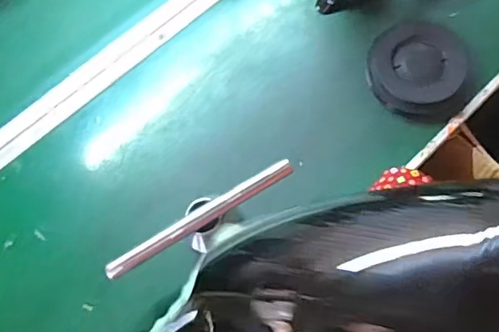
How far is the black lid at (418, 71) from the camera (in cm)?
62.3
